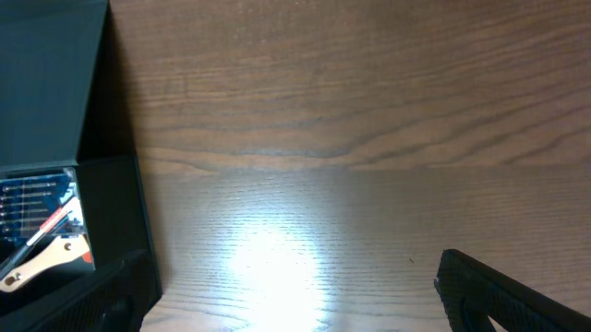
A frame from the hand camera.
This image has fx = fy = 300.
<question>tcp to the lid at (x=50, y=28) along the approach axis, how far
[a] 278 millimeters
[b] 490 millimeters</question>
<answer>[a]</answer>
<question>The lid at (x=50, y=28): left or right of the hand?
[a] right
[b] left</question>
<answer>[b]</answer>
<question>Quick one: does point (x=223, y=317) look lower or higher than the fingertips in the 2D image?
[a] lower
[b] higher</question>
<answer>[a]</answer>
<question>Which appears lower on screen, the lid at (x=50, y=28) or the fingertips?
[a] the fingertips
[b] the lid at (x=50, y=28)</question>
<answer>[a]</answer>
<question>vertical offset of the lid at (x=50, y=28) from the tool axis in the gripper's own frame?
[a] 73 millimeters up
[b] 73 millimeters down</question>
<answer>[a]</answer>
